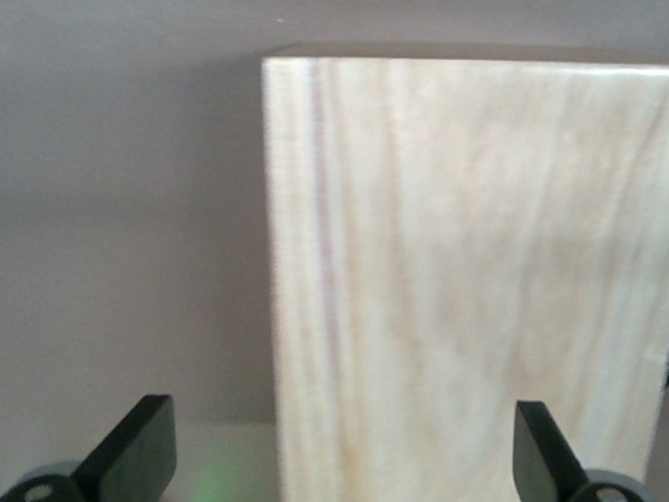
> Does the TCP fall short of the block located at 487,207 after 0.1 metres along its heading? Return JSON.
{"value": true}
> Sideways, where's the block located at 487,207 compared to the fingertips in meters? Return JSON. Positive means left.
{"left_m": -0.073}
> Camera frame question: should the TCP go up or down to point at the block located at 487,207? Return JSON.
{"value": "up"}
